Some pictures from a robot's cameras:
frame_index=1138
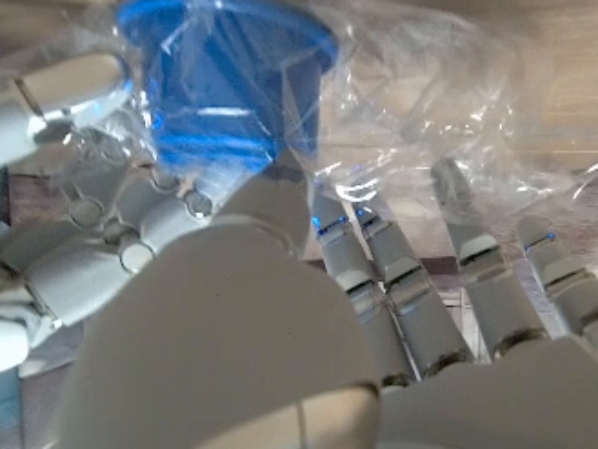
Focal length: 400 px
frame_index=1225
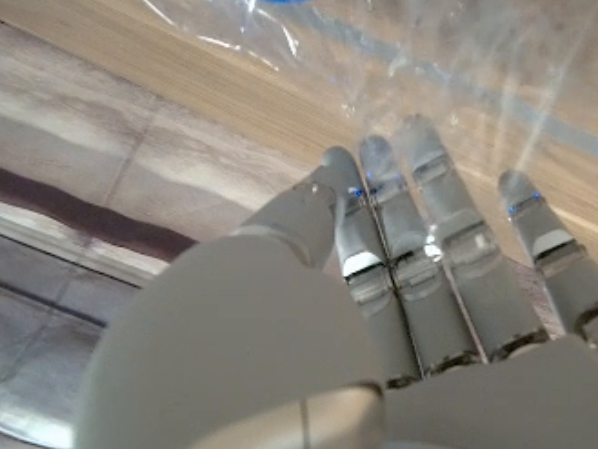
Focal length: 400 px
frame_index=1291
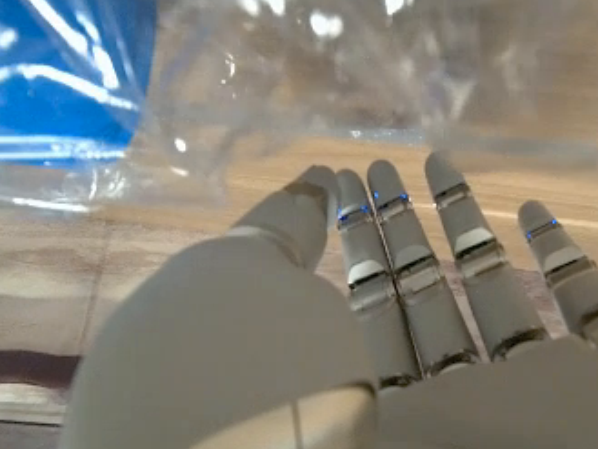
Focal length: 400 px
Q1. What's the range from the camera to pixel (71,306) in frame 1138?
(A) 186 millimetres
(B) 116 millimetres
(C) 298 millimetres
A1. A

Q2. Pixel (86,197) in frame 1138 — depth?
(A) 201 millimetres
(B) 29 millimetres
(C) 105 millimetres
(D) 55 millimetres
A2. A

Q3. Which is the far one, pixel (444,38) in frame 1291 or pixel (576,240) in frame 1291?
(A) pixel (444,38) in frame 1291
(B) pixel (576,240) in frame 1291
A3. B

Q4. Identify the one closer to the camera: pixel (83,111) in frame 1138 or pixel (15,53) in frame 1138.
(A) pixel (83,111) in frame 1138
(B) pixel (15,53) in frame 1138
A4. A

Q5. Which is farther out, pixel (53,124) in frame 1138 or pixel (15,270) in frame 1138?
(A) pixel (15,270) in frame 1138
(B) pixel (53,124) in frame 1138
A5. A

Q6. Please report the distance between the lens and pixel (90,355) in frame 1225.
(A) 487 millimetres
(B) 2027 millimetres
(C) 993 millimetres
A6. A

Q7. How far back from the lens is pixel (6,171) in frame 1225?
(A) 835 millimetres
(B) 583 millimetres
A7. B

